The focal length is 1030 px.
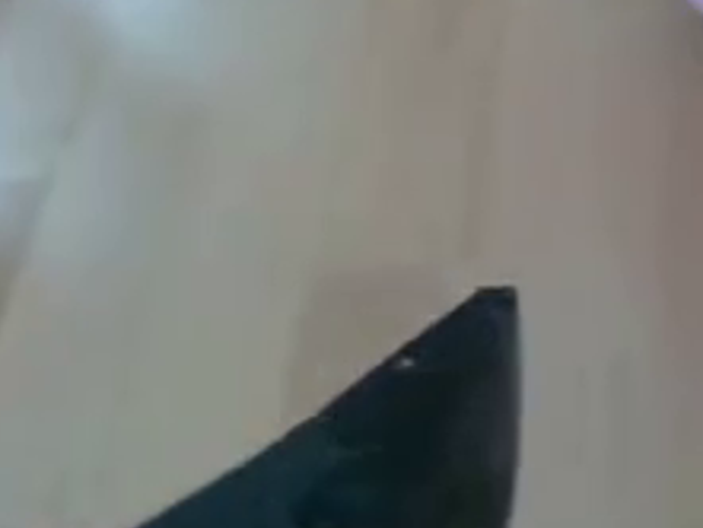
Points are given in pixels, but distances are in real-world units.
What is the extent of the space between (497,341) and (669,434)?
0.439 ft

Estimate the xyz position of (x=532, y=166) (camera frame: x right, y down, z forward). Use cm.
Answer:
(4.7, -2.5, 26.5)

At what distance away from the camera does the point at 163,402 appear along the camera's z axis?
0.920 ft

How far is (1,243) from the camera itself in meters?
0.337

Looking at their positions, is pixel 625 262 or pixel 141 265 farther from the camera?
pixel 141 265

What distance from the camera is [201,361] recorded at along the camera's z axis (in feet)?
0.925

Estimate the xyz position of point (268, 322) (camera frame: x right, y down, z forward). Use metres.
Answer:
(-0.020, 0.015, 0.278)

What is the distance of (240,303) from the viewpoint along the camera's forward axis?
0.286 metres

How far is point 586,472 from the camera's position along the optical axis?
0.725 ft

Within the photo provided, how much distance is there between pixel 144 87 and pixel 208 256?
0.077 m

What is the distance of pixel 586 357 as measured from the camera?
23.3cm

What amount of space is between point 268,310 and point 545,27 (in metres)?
0.108

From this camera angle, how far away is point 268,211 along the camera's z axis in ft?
0.976

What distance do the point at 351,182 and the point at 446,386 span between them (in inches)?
8.20

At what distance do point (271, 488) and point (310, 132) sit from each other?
242mm

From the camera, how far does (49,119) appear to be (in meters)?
0.358

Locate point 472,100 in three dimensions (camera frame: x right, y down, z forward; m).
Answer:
(0.033, -0.045, 0.285)

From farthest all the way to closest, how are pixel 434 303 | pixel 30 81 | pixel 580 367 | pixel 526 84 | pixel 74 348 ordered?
1. pixel 30 81
2. pixel 74 348
3. pixel 526 84
4. pixel 434 303
5. pixel 580 367

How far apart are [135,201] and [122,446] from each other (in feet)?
0.252

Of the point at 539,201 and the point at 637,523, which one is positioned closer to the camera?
the point at 637,523

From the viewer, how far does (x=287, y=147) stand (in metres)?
0.306

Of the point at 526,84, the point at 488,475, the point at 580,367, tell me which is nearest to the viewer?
the point at 488,475

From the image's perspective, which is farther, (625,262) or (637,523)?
(625,262)
